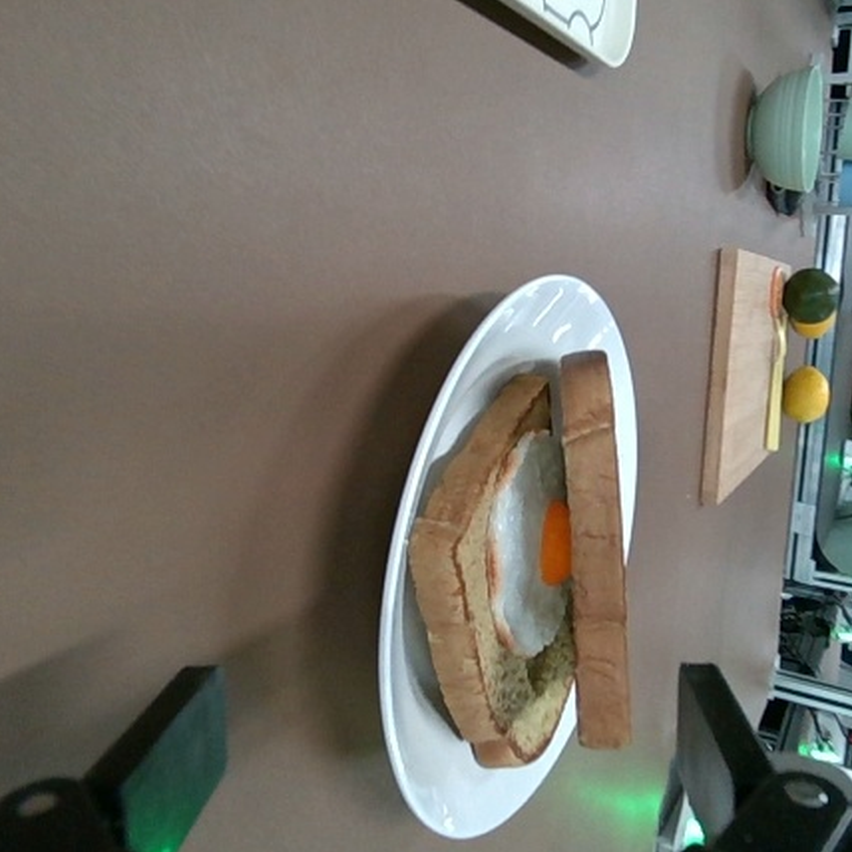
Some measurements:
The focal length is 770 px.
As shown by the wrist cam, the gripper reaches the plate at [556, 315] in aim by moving up.
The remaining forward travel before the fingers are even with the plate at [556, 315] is 166mm.
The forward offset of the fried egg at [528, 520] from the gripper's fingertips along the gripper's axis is 131mm.
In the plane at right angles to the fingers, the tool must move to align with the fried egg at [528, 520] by 20mm right and 1mm up.
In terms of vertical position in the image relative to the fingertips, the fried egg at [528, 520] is further up.
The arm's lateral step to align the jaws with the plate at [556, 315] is 33mm right.
